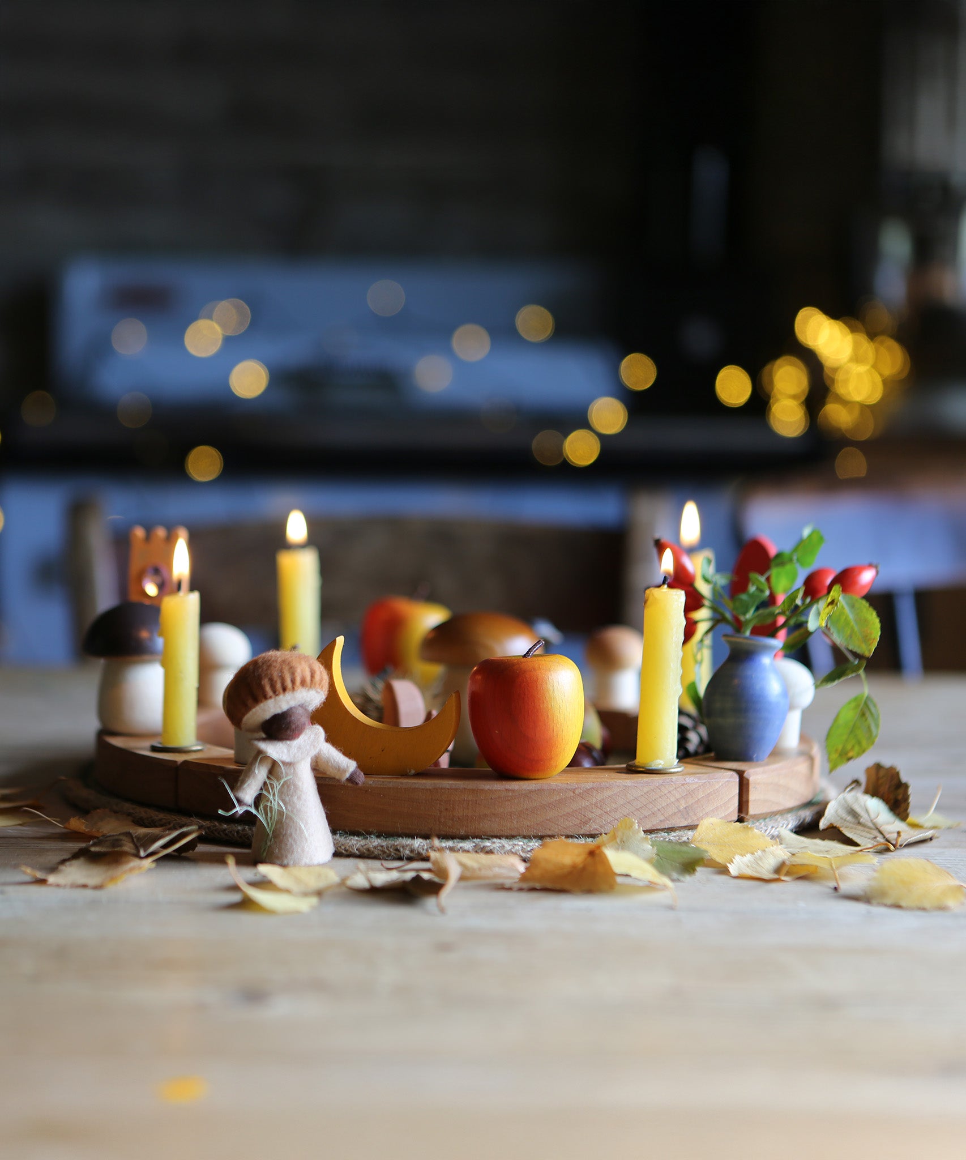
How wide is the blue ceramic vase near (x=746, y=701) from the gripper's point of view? around 0.035 meters
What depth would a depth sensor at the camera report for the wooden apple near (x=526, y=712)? around 0.670 meters
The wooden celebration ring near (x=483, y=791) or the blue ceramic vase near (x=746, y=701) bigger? the wooden celebration ring
